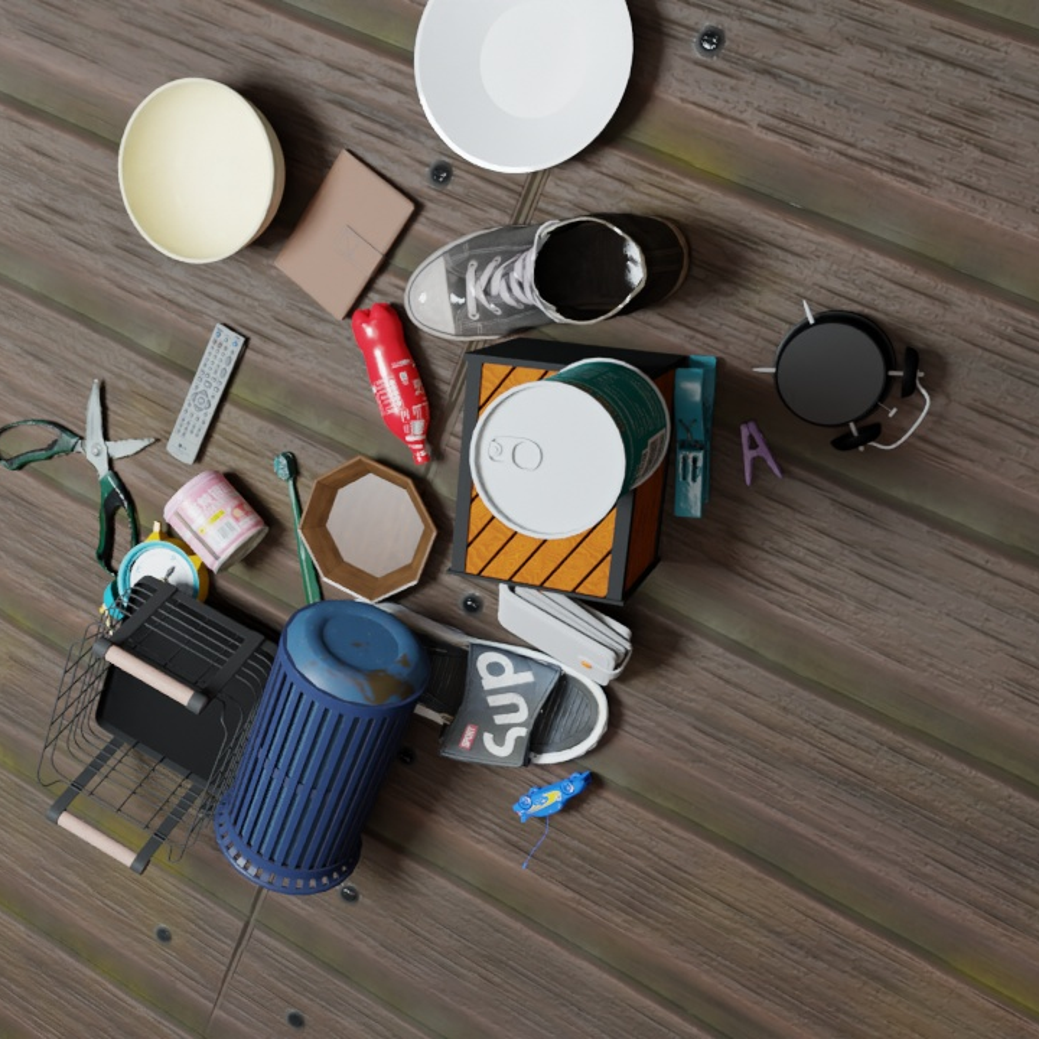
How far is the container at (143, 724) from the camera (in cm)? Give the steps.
Edges: (215, 607), (88, 844)
True size ≈ 24.8 cm
Size in pixels = √((215 - 88)² + (844 - 607)²) = 269 px
Focal length ≈ 1320 px
Distance = focal length · true size / size in pixels = 1320 · 24.8 / 269 = 121.7 cm
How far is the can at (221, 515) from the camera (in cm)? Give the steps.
Edges: (183, 484), (247, 554)
True size ≈ 8.8 cm
Size in pixels = √((247 - 183)² + (554 - 484)²) = 95 px
Distance = focal length · true size / size in pixels = 1320 · 8.8 / 95 = 122.3 cm
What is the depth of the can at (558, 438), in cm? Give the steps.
Edges: (470, 444), (670, 443)
True size ≈ 13.4 cm
Size in pixels = √((670 - 470)² + (444 - 443)²) = 200 px
Distance = focal length · true size / size in pixels = 1320 · 13.4 / 200 = 88.4 cm
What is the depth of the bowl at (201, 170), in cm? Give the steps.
Edges: (201, 77), (201, 264)
True size ≈ 16.2 cm
Size in pixels = 264 - 77 = 187 px
Distance = focal length · true size / size in pixels = 1320 · 16.2 / 187 = 114.4 cm
